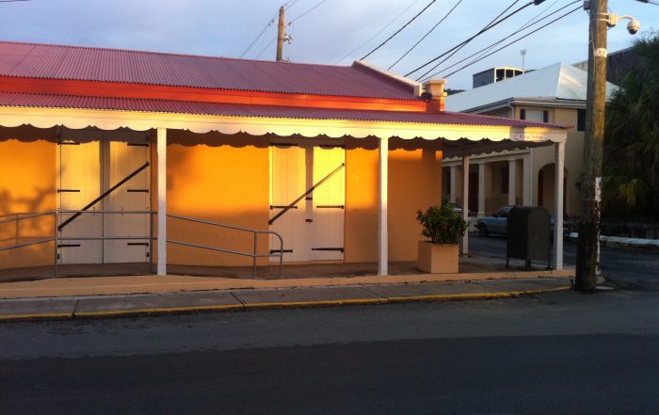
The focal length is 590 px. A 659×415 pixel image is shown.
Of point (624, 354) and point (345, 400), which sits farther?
point (624, 354)

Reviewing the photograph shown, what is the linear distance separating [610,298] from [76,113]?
9712 millimetres

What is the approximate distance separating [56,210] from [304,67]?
8.83 m

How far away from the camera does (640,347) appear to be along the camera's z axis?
23.0ft

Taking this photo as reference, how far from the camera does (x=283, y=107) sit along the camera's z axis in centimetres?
1262

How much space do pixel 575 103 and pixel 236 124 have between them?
21856 mm

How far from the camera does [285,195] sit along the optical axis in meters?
13.1

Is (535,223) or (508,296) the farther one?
(535,223)

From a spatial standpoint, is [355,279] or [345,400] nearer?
[345,400]

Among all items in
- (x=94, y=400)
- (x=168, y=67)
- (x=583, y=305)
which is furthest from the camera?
(x=168, y=67)

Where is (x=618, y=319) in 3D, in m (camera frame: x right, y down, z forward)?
(4.25, 1.64, 8.72)

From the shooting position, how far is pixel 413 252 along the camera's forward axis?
14.1 meters

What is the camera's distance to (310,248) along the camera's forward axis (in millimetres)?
13273

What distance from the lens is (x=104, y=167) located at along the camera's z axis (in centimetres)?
1209

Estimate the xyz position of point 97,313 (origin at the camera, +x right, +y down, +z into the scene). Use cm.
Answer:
(-334, 153, 855)

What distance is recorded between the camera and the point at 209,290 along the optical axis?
1043 centimetres

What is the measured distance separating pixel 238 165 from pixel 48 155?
12.2 feet

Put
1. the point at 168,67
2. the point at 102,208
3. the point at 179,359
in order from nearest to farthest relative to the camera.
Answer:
the point at 179,359 < the point at 102,208 < the point at 168,67

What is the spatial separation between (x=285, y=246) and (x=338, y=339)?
589 centimetres

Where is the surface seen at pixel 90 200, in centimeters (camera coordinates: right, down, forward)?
(-482, -13, 1200)

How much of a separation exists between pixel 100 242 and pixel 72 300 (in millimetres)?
2962

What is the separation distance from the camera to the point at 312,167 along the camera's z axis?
1322cm

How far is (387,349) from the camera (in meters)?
6.86
